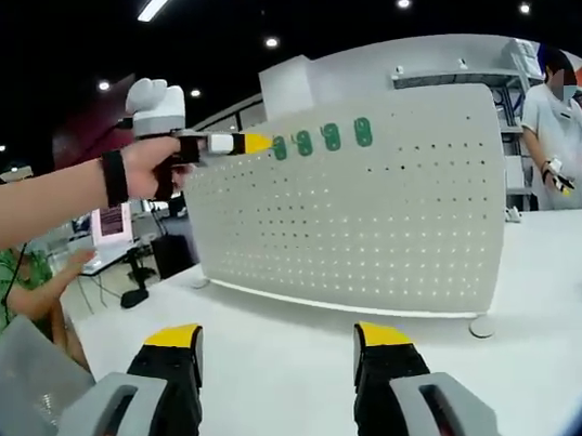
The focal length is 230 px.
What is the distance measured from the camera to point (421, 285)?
32.5 centimetres

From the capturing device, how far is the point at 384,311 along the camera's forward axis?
37.2 centimetres

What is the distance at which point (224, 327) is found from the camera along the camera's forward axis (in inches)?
15.98

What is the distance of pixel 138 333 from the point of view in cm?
37.3

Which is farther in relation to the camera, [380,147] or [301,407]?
[380,147]

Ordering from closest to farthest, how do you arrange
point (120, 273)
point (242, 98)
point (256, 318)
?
1. point (256, 318)
2. point (120, 273)
3. point (242, 98)

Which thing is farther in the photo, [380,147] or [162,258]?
[162,258]

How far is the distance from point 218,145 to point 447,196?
0.32 m

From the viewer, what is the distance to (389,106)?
28.6cm

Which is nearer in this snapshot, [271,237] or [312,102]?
[271,237]

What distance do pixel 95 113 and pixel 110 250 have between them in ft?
1.87

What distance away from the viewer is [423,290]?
32.5cm

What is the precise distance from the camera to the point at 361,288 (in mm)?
385

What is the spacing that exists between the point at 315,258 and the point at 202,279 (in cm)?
41.2

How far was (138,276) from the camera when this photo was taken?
864 millimetres

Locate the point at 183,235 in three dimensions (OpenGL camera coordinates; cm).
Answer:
(-128.9, -20.9, -254.2)

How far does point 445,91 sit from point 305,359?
0.45 metres

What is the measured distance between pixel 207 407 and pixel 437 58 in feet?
10.71

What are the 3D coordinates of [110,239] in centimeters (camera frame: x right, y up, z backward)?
(-77.5, -9.2, -75.6)

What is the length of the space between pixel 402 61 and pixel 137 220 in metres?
5.67

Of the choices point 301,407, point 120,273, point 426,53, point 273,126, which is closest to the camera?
point 301,407

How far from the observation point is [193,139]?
0.24 meters

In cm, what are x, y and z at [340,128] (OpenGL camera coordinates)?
(8.0, 14.1, -33.6)
